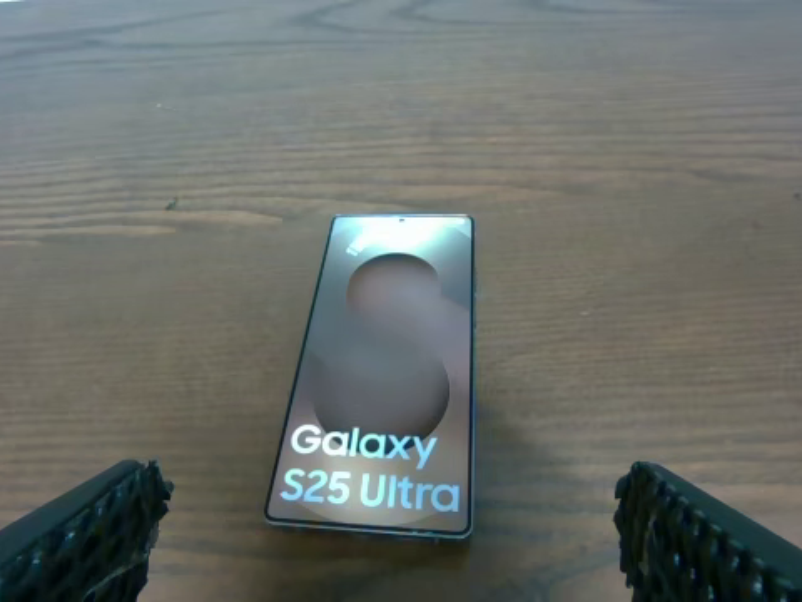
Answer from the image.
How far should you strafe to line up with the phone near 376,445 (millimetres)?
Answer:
6 millimetres left
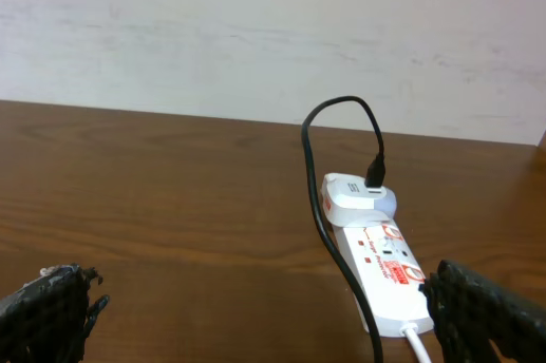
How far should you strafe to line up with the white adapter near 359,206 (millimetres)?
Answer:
105 millimetres right
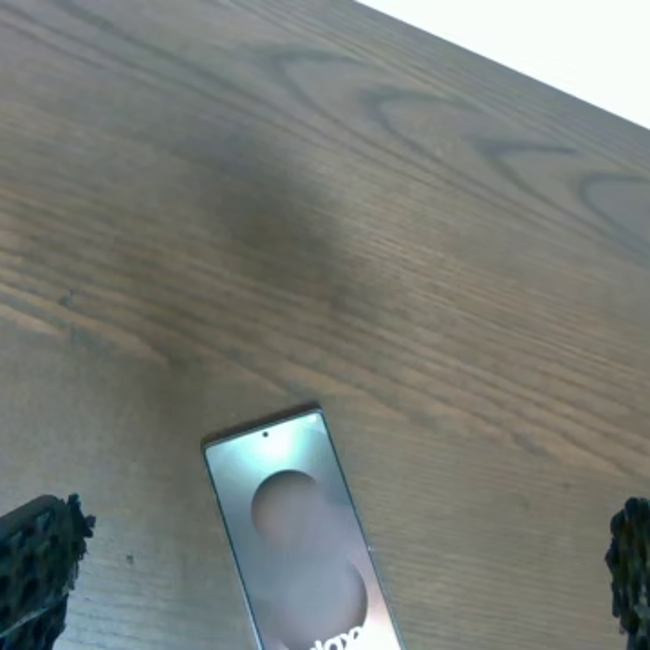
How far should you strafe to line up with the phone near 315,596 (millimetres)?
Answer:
19 millimetres left
